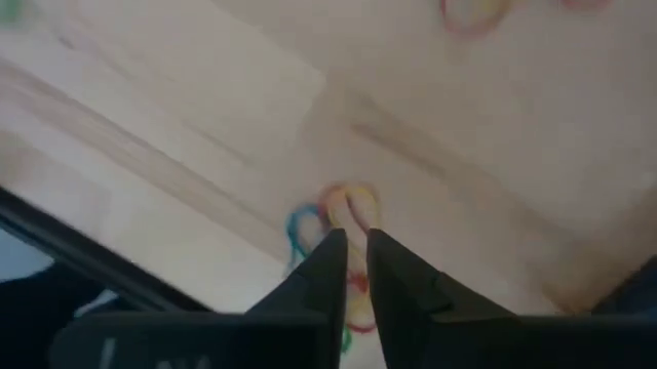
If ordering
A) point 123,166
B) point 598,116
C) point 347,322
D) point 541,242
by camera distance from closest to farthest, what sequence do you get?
point 347,322 → point 598,116 → point 541,242 → point 123,166

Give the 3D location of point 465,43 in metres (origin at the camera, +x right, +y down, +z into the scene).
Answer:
(0.069, -0.069, 0.163)

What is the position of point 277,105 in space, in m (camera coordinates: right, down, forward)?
(-0.027, -0.044, 0.188)

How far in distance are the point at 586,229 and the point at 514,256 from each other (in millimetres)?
40

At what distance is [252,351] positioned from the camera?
0.117 feet

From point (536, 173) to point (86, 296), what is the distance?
0.322 metres

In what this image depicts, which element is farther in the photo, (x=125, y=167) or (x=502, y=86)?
(x=125, y=167)

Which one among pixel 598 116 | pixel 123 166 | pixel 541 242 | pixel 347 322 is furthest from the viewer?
pixel 123 166

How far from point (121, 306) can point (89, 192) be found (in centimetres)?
9.3

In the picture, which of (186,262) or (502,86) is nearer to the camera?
(502,86)

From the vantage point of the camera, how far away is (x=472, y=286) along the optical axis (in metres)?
0.207

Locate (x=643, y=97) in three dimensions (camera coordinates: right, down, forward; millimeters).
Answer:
(153, -41, 160)

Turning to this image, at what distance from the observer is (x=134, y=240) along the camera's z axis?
0.236 meters

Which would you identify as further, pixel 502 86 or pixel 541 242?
pixel 541 242

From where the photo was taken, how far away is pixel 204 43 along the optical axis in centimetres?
18.2

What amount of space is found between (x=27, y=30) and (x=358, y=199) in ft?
0.716

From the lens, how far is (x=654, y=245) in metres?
0.182

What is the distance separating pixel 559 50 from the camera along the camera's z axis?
0.158 m

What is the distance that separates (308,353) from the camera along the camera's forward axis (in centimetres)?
3.6

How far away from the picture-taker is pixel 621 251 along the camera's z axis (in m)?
0.186

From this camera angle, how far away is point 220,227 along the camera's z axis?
0.221 meters

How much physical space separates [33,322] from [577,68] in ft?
1.349

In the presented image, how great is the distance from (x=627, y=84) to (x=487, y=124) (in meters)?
0.064
